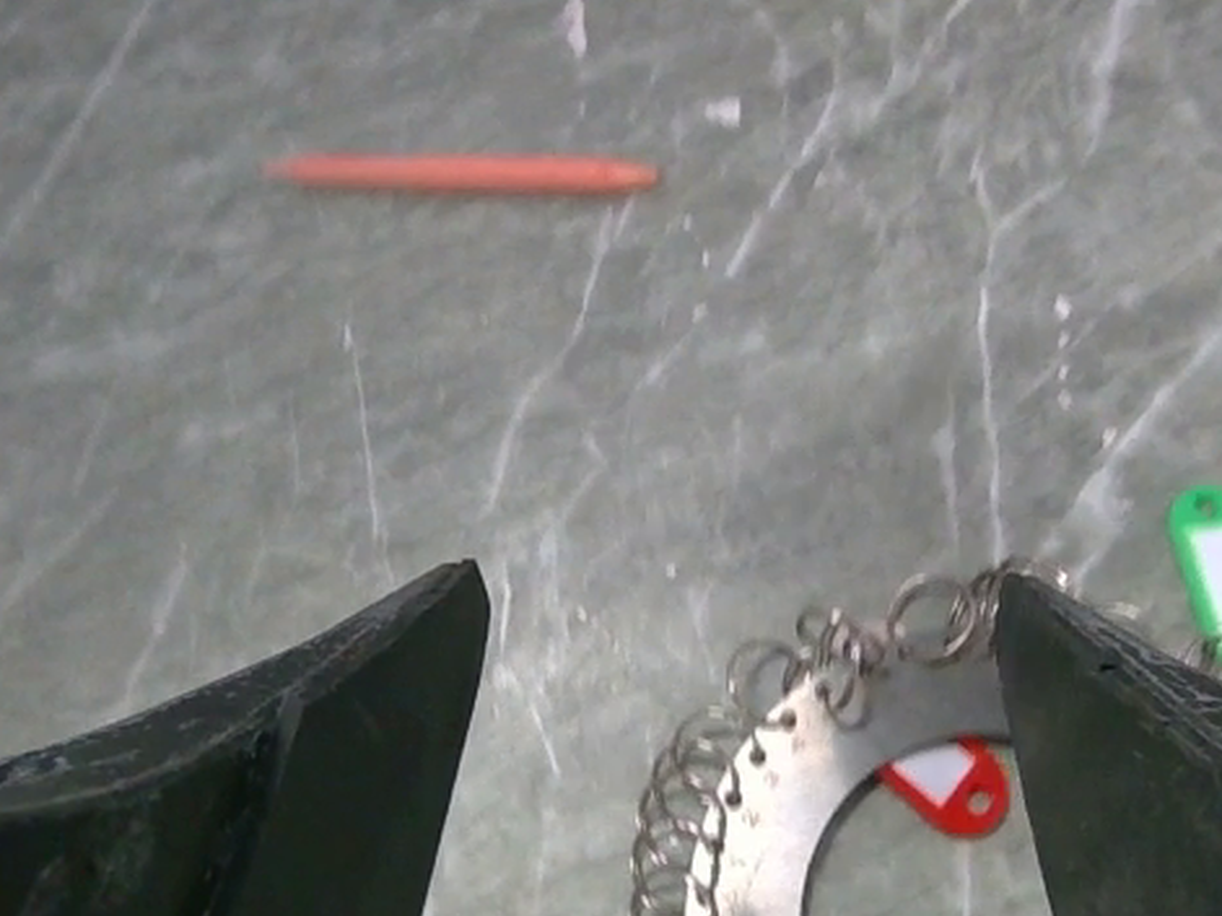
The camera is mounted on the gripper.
<question>Moving rightward in the image from the red tag at 953,784, is the gripper heading away from or toward the red pencil at 494,175?</question>
<answer>Away from.</answer>
<question>If the red tag at 953,784 were nudged slightly to the left in the image, would the gap between it and the red pencil at 494,175 in the photo shrink?</question>
<answer>Yes.</answer>
<question>If you spun the picture half a turn, which of the red pencil at 494,175 or the red tag at 953,784 would sit higher in the frame?</question>
<answer>The red tag.</answer>
